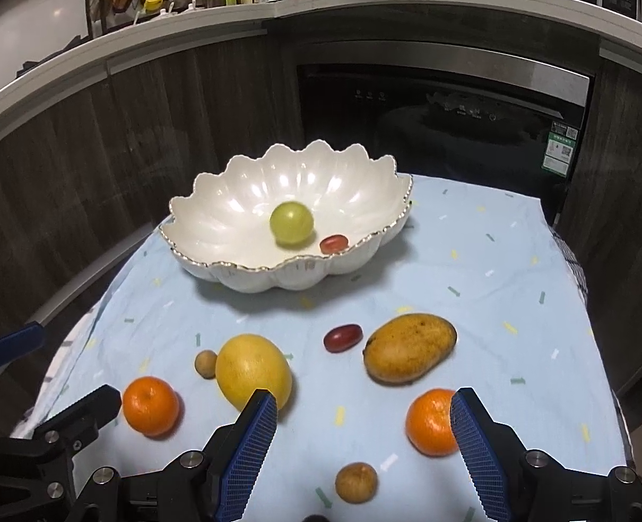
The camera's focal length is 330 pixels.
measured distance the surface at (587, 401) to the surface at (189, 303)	0.384 m
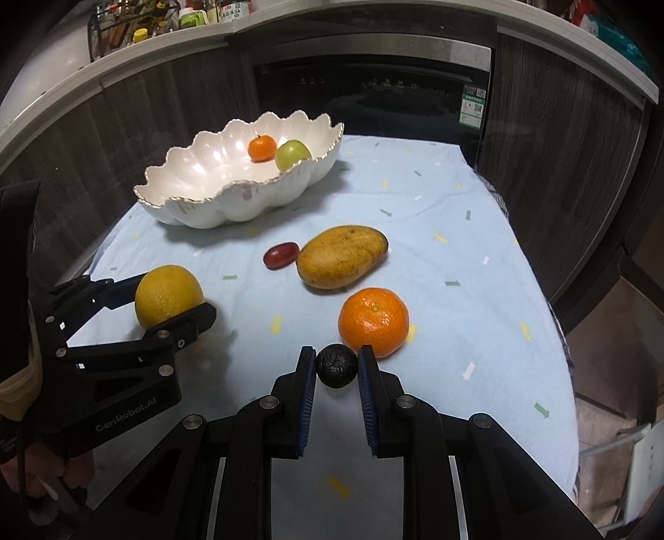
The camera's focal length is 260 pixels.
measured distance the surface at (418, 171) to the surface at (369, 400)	0.329 m
